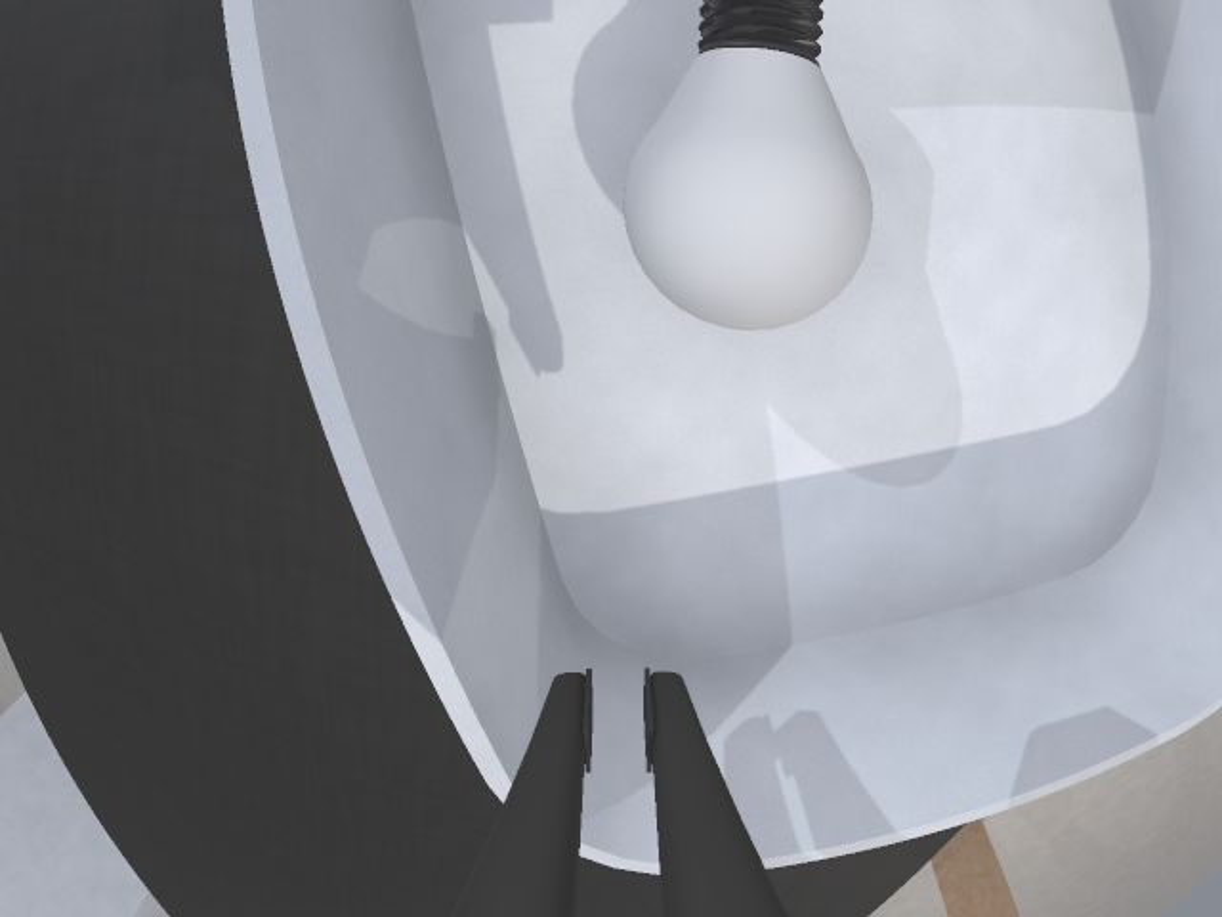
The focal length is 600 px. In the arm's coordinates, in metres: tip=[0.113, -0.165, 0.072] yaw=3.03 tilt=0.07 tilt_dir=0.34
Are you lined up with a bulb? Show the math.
Bulb: pixel (751, 174)
Going straight down, the gripper lands at: (631, 525)
Offset right in the picture: about 0.022 m
Offset up in the picture: about 0.090 m
Picture right, in the arm's axes = (cos(yaw), sin(yaw)) = (cos(3.03), sin(3.03)) = (-0.994, 0.111)
Picture up, in the arm's axes = (-sin(yaw), cos(yaw)) = (-0.111, -0.994)
Move = offset right * picture right + offset up * picture up = 0.022 * (-0.994, 0.111) + 0.090 * (-0.111, -0.994) = (-0.032, -0.087) m
Goal = tip + move = (0.113, -0.165) + (-0.032, -0.087) = (0.081, -0.252) m
Distance to move = sqrt((-0.032)^2 + (-0.087)^2) = 0.093 m
Lined up (within 0.02 m)? 0.093 >= 0.02, so no
